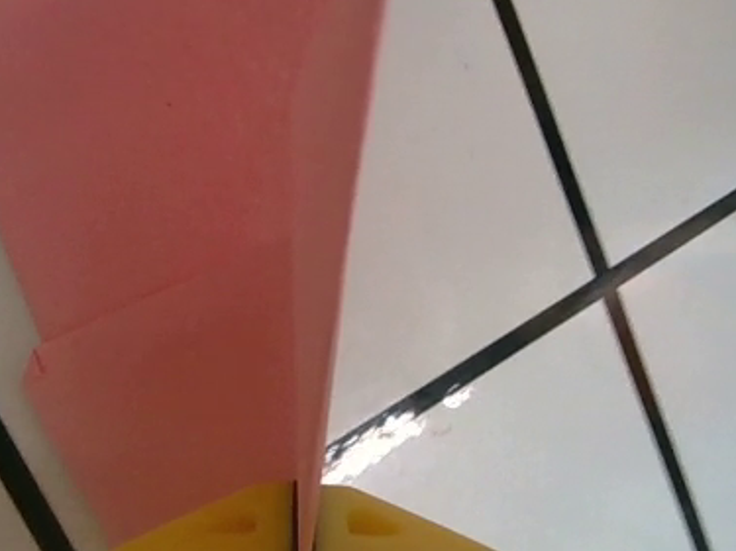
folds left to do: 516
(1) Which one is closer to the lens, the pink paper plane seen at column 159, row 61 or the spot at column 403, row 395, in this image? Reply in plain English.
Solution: Between the spot at column 403, row 395 and the pink paper plane seen at column 159, row 61, the nearer to the camera turns out to be the pink paper plane seen at column 159, row 61.
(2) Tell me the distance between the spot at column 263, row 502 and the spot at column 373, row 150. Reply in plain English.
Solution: The estimated distance from the spot at column 373, row 150 to the spot at column 263, row 502 is 5.8 cm.
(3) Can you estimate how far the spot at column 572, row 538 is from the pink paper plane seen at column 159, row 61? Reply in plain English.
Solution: A straight line from the pink paper plane seen at column 159, row 61 to the spot at column 572, row 538 would be 10.9 cm long.
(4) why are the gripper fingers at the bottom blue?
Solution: they aren't blue, the gripper fingers at the bottom are yellow.
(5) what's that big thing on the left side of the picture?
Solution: it looks like a folded piece of pink paper.
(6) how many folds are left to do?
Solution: there are 516 folds left to do.
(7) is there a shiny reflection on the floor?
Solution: yes, there's a bright glare spot on the floor near the bottom middle.
